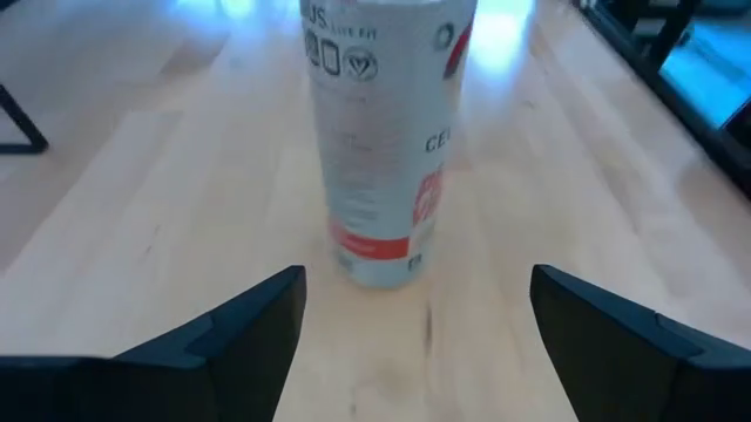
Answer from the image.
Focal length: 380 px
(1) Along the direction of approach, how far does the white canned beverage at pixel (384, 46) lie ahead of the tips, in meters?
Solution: 0.021 meters
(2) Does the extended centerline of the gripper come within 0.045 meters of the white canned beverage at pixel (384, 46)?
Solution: no
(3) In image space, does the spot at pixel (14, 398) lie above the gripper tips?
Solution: no
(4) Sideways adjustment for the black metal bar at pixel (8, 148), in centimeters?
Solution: 28.4 centimeters to the left
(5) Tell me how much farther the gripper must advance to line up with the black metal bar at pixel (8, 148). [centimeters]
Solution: 18.0 centimeters
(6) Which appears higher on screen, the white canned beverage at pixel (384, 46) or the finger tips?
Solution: the white canned beverage at pixel (384, 46)
